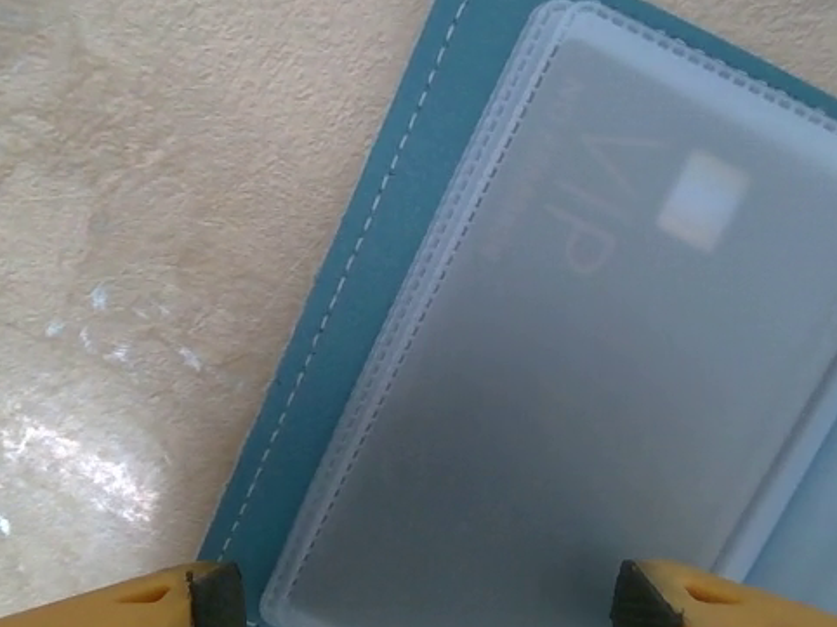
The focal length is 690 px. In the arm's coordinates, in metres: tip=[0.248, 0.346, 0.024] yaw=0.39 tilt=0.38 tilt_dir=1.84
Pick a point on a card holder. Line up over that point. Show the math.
Card holder: at (664, 268)
Where the gripper would land: (425, 566)
Error right in the image ≈ 0.033 m
Error up in the image ≈ 0.045 m
Image right, in the arm's axes = (cos(yaw), sin(yaw)) = (cos(0.39), sin(0.39)) = (0.925, 0.380)
Image up, in the arm's axes = (-sin(yaw), cos(yaw)) = (-0.380, 0.925)
Move = error right × image right + error up × image up = 0.033 × (0.925, 0.380) + 0.045 × (-0.380, 0.925) = (0.013, 0.054) m
Target = tip + move = (0.248, 0.346) + (0.013, 0.054) = (0.261, 0.400) m
Length of the move = √(0.013² + 0.054²) = 0.056 m
Lined up before moving (within 0.02 m)? 0.056 ≥ 0.02, so no
